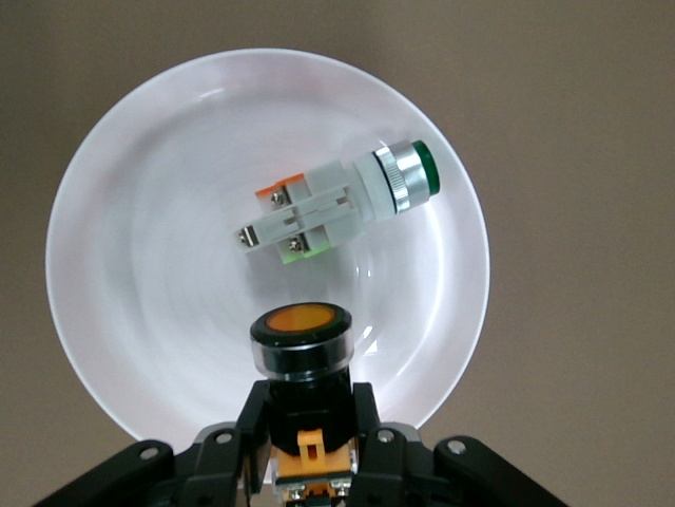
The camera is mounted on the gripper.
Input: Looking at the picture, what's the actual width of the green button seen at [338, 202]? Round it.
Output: 0.03 metres.
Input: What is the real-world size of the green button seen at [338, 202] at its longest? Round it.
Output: 0.08 metres.
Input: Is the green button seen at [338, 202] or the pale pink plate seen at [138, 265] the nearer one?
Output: The green button.
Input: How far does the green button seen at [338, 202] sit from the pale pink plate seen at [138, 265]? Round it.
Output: 0.10 metres.
